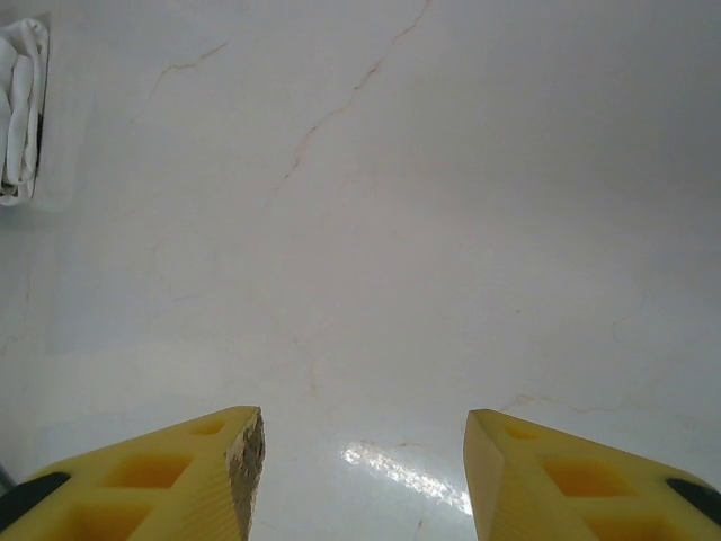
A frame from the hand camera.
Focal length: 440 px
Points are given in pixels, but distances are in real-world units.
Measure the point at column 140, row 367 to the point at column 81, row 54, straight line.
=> approx. 11.4 in
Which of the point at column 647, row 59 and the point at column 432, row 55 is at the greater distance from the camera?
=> the point at column 432, row 55
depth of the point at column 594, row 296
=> approx. 6.2 in
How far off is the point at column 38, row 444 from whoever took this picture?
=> approx. 16.7 in
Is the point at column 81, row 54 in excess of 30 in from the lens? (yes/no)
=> no
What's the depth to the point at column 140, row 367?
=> approx. 12.8 in
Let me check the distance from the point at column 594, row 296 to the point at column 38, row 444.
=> approx. 19.8 in
